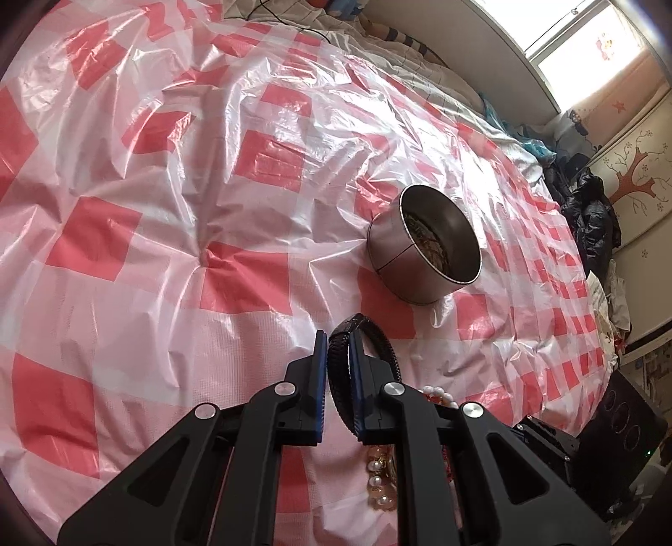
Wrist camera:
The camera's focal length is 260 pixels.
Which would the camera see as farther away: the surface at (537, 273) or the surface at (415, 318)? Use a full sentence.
Comparing the surface at (537, 273) with the surface at (415, 318), the object at greater depth is the surface at (537, 273).
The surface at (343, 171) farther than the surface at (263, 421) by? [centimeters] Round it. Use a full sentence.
The depth of the surface at (343, 171) exceeds that of the surface at (263, 421) by 17 cm.
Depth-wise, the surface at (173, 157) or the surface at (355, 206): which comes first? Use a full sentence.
From the camera's viewpoint, the closer of the surface at (173, 157) and the surface at (355, 206) is the surface at (173, 157).
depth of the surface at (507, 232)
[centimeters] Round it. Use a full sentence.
From where the picture was taken, the surface at (507, 232) is about 38 cm away.
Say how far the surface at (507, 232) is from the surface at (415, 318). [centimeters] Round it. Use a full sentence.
In the real scene, the surface at (507, 232) and the surface at (415, 318) are separated by 31 cm, point to point.
